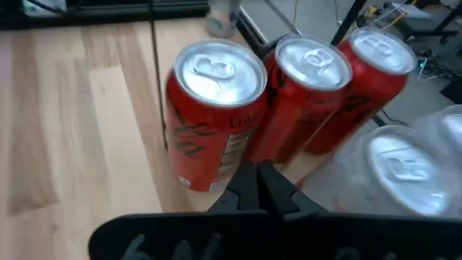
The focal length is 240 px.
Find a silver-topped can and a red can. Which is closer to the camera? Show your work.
Silver-topped can: at (215, 93), depth ~ 12.9 cm
Red can: at (307, 65), depth ~ 15.9 cm
Compare the depths: 12.9 < 15.9
Closer: silver-topped can
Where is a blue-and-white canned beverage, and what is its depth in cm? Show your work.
Pixel: (221, 15)
Endpoints: (207, 14), (236, 19)
Size in the image = sqrt((236 - 207)**2 + (19 - 14)**2) = 29 px
Real size ~ 5.3 cm
Depth = focal length * real size / size in the image = 240 * 5.3 / 29 = 43.9 cm
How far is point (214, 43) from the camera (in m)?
0.147
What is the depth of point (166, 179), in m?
0.265
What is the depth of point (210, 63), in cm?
13.9
